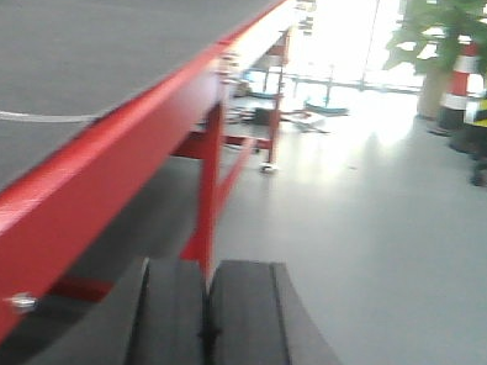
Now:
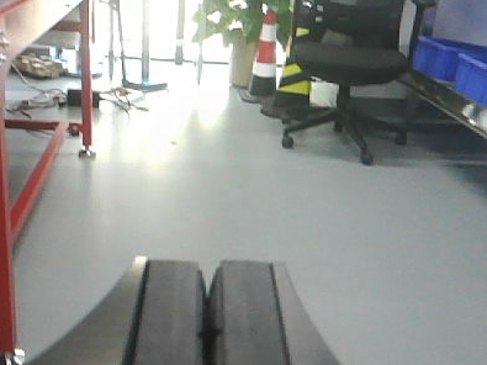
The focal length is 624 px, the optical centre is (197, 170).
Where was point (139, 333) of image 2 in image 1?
on the gripper
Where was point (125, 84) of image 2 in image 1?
[306, 107]
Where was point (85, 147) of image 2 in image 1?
[269, 164]
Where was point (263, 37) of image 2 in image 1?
[459, 69]
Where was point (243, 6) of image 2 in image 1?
[441, 36]
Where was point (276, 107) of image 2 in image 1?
[466, 142]
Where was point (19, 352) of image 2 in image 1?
hidden
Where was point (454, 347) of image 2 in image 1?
out of view
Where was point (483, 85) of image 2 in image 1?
out of view
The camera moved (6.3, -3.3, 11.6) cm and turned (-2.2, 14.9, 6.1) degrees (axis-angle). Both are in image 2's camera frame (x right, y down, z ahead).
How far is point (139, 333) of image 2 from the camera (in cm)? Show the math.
Match in image 1: it moves with the camera, so can't triangulate
Estimated depth ≈ 9.6 cm
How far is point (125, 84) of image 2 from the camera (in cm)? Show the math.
Match in image 1: (306, 107)
Lens distortion: small
With the camera's turn undone = (306, 107) rotated by (2.2, -14.9, -6.1) degrees = (134, 81)
Disparity in x = 134 - 125 = 9 px, too small to triangulate
Estimated depth ≈ 374.3 cm
